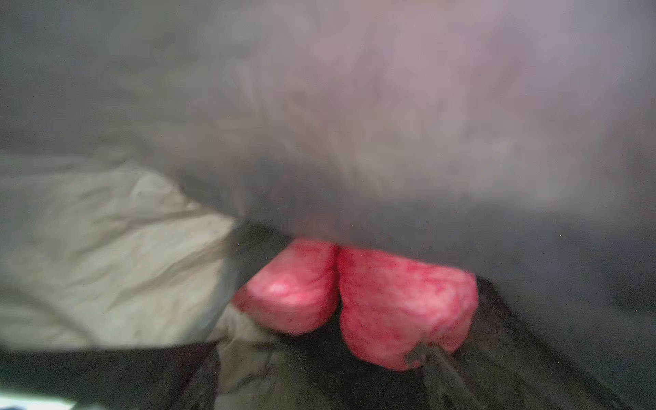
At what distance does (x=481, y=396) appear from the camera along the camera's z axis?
0.216 ft

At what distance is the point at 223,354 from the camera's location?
0.465 feet

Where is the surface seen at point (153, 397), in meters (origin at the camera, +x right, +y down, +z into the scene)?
(-0.048, 0.047, 0.065)

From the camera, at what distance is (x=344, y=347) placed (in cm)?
14.4

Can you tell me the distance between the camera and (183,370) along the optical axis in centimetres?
7.4

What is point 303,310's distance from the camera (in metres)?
0.126

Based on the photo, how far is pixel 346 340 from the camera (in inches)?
4.82

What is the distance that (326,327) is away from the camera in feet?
0.486

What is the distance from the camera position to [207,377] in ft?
0.268

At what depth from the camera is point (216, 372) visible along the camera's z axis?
0.091 metres
